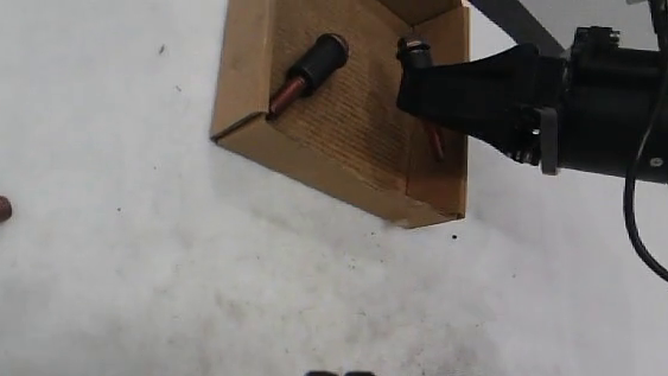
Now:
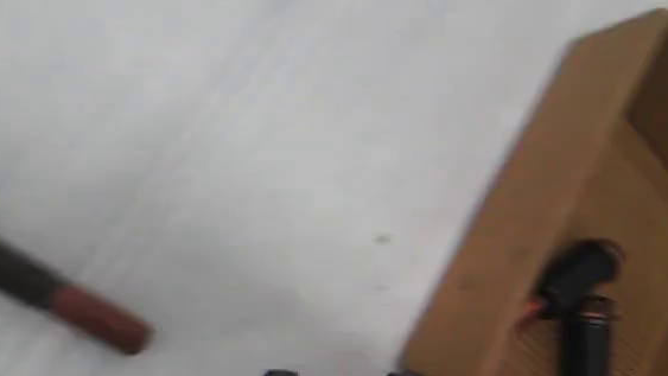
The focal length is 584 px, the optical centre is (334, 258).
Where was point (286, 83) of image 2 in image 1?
out of view
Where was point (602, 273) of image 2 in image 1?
[337, 54]
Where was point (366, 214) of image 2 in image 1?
[141, 31]
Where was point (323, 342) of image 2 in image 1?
[144, 132]
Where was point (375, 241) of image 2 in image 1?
[157, 52]
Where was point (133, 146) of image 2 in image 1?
out of view
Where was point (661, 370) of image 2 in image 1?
[413, 132]
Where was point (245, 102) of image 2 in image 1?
out of view
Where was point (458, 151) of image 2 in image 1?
out of view
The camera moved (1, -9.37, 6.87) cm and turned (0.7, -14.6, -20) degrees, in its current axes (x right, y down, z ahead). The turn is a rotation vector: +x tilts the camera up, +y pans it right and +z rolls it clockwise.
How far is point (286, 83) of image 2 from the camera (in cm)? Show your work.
Same point in image 1: out of view, so can't triangulate
Depth ≈ 18.3 cm
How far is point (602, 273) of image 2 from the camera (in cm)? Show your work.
Same point in image 1: (337, 54)
Lens distortion: small
With the camera's turn undone = (337, 54) rotated by (-0.7, 14.6, 20) degrees = (559, 92)
Disparity in y = 92 - 273 = -181 px
Pixels from centre = 92 - 258 = -166 px
Depth = (focal length × move down - pixels from centre × move ahead) / disparity = (584 × (-9.37) - (-166) × 6.87) / (-181) = (-5472.08 - (-1140.42)) / (-181) = -4331.66 / (-181) = 23.9 cm
